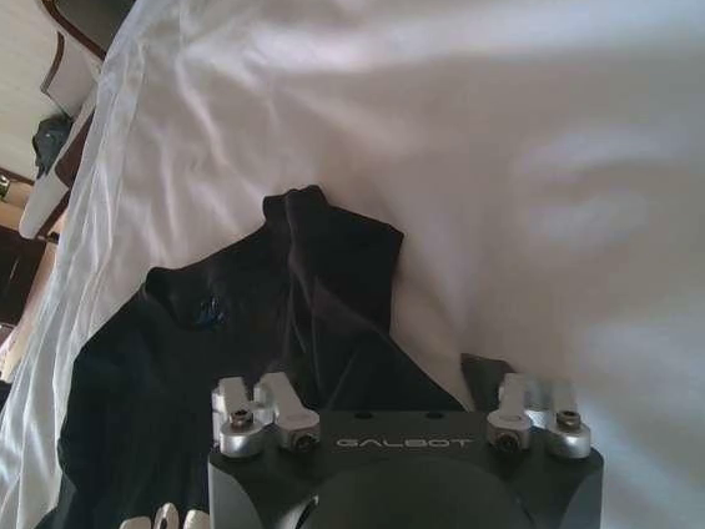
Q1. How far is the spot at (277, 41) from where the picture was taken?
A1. Estimated at 43.6 cm.

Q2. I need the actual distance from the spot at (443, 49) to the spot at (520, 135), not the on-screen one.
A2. Around 8.5 cm.

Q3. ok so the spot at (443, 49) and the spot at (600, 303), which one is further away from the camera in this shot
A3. I think the spot at (443, 49).

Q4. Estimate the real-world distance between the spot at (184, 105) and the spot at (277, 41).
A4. roughly 23.2 cm

